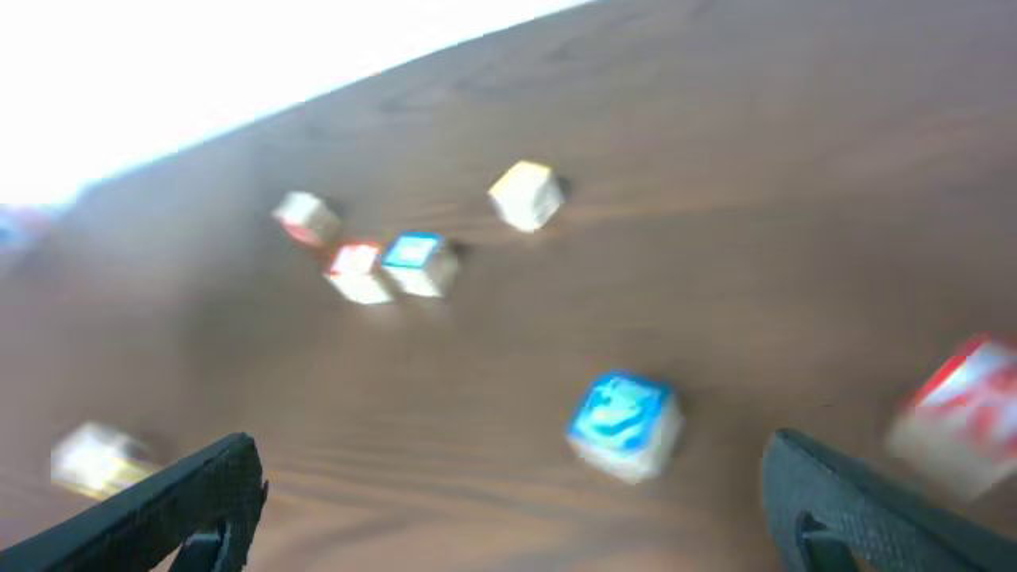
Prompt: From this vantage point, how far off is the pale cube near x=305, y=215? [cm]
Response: 43 centimeters

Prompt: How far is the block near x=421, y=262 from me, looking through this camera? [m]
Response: 0.33 meters

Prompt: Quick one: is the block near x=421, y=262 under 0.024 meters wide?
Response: no

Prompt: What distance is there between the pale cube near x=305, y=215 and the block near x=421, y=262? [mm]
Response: 157 millimeters

